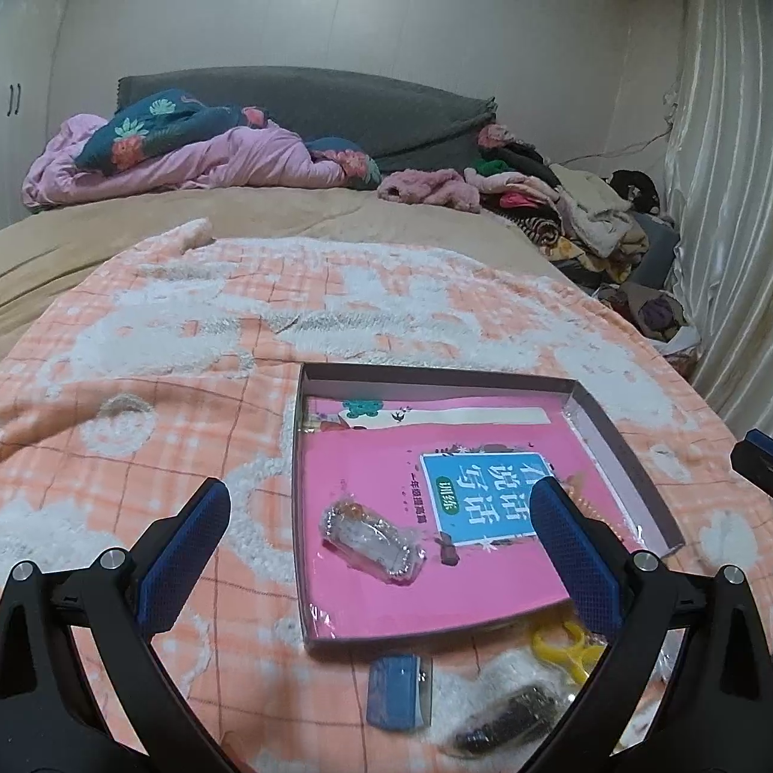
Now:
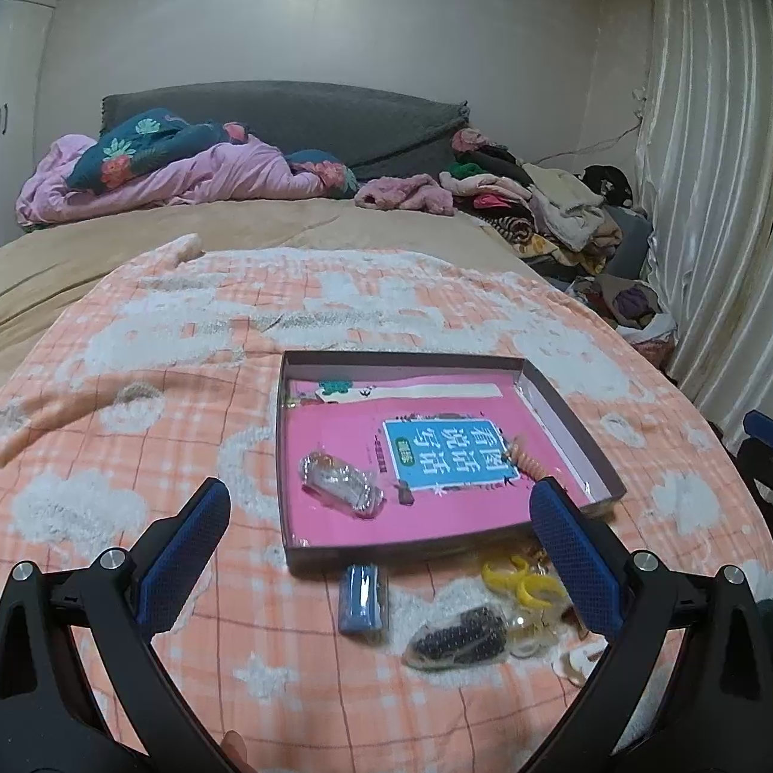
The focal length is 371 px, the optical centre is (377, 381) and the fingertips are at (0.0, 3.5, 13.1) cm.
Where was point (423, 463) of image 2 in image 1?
[469, 510]
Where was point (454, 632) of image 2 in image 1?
[500, 718]
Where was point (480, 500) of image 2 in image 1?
[534, 557]
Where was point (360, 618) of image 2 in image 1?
[397, 718]
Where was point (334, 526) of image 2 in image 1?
[364, 595]
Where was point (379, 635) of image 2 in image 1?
[417, 729]
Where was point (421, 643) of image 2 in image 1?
[462, 730]
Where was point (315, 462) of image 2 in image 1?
[341, 515]
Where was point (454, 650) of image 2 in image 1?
[501, 740]
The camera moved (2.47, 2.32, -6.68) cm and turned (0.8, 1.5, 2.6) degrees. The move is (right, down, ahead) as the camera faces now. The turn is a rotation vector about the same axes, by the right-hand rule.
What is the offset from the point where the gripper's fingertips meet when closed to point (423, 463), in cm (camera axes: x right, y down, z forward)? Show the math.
In image 1: (469, 510)
Lens distortion: too large to triangulate
Estimated depth ≈ 32.6 cm
Right of the camera = (x - centre x) * depth / focal length = (423 - 377) * 32.6 / 371 = 4.0 cm
Down from the camera = (y - centre y) * depth / focal length = (463 - 381) * 32.6 / 371 = 7.2 cm
From the fingertips = (right, down, depth) - fingertips = (4.0, 7.2, 32.6) - (0.0, 3.5, 13.1) = (4.0, 3.7, 19.5) cm
Between the fingers? no
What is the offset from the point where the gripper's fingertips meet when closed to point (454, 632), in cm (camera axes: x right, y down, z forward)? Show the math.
In image 1: (500, 718)
Lens distortion: too large to triangulate
Estimated depth ≈ 18.7 cm
Right of the camera ≈ 4.7 cm
Down from the camera ≈ 15.5 cm
From the fingertips = (right, down, depth) - fingertips = (4.7, 15.5, 18.7) - (0.0, 3.5, 13.1) = (4.7, 12.0, 5.6) cm
Between the fingers? no
